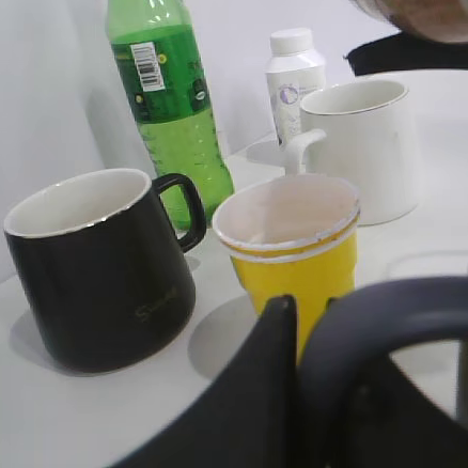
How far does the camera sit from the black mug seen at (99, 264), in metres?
roughly 0.274 m
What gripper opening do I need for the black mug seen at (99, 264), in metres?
roughly 0.115 m
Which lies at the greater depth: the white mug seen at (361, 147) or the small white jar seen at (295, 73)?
the small white jar
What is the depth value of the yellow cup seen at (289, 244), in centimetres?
roughly 23.0 cm
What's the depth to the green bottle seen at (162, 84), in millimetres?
roughly 383 mm
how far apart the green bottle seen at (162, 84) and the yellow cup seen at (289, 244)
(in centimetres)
roughly 20.6 cm
